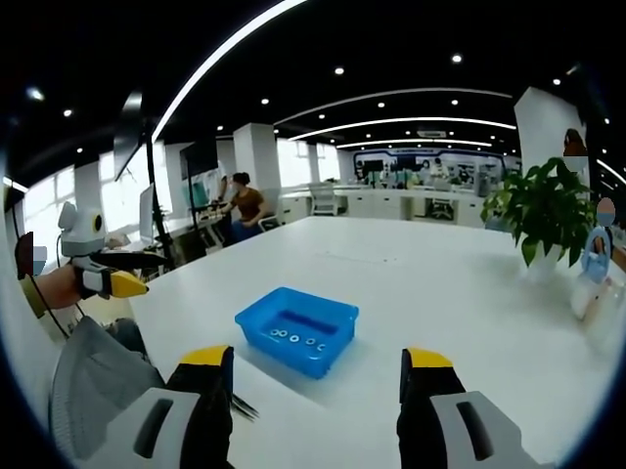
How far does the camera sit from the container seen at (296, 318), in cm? Roughly 37.3 cm.
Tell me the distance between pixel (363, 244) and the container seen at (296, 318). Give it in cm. Roughly 45.7 cm.
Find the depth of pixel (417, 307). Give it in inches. Roughly 14.3 in.
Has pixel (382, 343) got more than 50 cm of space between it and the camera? No.
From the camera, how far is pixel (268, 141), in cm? Roughly 391.4 cm.
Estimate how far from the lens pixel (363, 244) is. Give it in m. Roughly 0.750 m.
